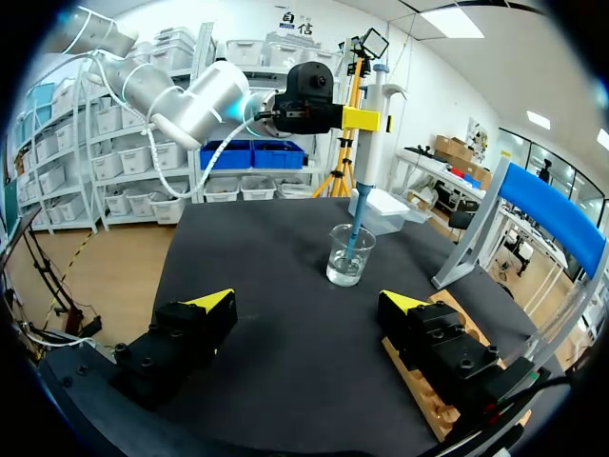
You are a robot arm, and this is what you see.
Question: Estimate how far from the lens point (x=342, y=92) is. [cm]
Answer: Somewhere near 138.2 cm.

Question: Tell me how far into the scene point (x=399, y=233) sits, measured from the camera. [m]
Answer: It's roughly 0.476 m from the lens.

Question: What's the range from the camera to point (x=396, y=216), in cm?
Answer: Approximately 45.0 cm.

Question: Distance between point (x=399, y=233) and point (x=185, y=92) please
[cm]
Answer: It's about 56.5 cm.

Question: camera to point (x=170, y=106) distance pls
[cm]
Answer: The camera is 24.1 cm from point (x=170, y=106).

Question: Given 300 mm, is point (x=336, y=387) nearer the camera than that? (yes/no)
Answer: yes

